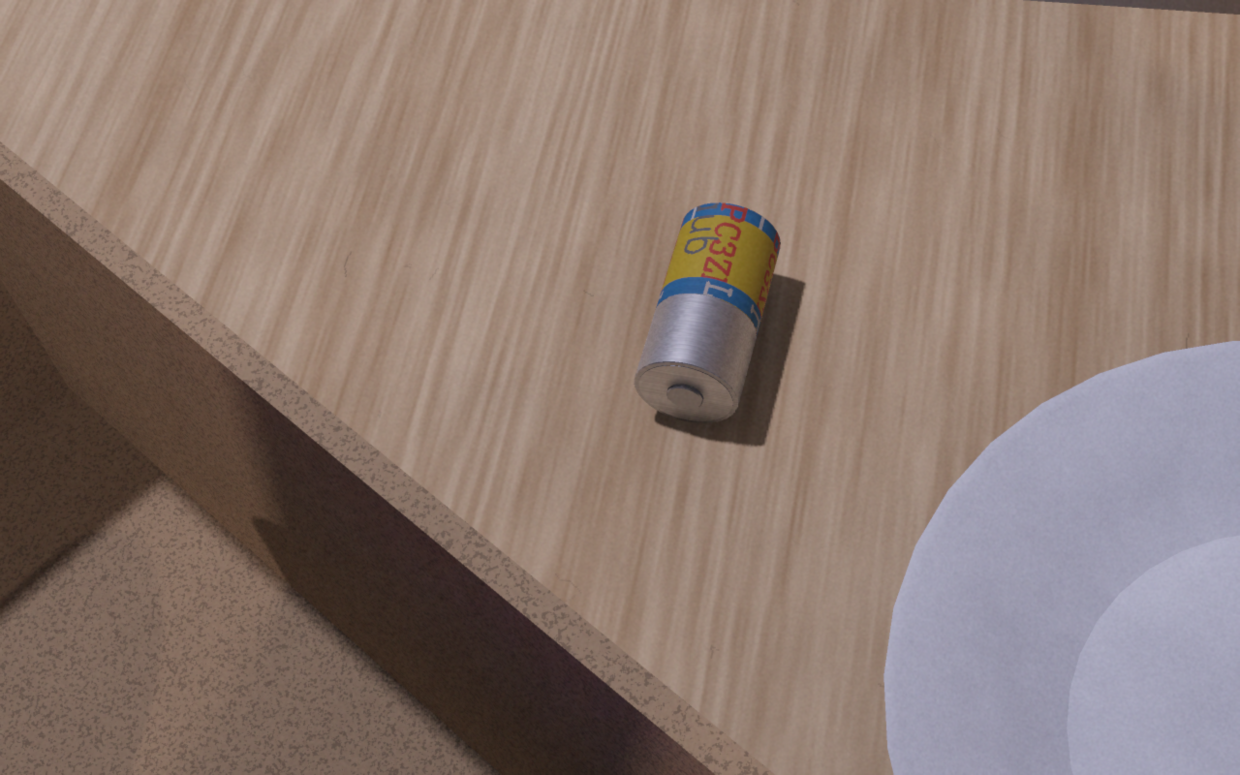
<question>Estimate, in the real 3D scene, the distance from the battery at <708, 314> to pixel <445, 544>. I need it in millimetres. Answer in a sentence.</question>
<answer>The distance is about 153 mm.</answer>
<question>Distance from pixel <134, 626> to pixel <22, 11>? I need it in millimetres. Tell me briefly.</question>
<answer>approx 225 mm</answer>
<question>What is the distance between the camera and pixel <762, 200>? I need it in millimetres. Answer in a sentence.</question>
<answer>The camera is 474 mm from pixel <762, 200>.</answer>
<question>The battery at <708, 314> and pixel <452, 684>: which one is nearer to the camera? Answer in a sentence.</question>
<answer>Pixel <452, 684> sits closer.</answer>
<question>How far away from the viewer does pixel <445, 544> sit? I need it in millimetres. Answer in a sentence.</question>
<answer>That's 285 mm.</answer>
